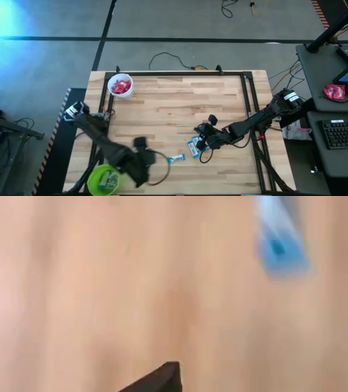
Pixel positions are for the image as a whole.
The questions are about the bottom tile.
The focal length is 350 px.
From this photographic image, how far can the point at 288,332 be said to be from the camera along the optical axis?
0.787 ft

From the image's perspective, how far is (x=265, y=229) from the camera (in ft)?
0.829

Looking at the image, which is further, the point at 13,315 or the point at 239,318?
the point at 13,315

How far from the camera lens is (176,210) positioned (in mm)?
274

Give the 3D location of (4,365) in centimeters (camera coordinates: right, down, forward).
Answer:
(-13.2, 5.8, 30.0)

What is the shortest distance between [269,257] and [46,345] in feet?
0.610

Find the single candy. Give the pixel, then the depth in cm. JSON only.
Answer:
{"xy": [274, 211], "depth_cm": 25.2}

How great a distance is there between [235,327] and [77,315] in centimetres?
12.4

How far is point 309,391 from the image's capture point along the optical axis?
231mm

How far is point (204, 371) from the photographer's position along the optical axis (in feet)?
0.834

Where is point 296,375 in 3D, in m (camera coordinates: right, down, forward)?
(0.087, 0.058, 0.235)

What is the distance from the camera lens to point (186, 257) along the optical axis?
0.878 ft

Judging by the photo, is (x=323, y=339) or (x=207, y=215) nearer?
(x=323, y=339)

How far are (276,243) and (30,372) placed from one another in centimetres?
21.6

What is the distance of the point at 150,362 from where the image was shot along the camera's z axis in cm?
26.7

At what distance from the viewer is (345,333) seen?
228mm

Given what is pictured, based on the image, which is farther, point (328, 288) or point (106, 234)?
point (106, 234)

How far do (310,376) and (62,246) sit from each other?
216 millimetres
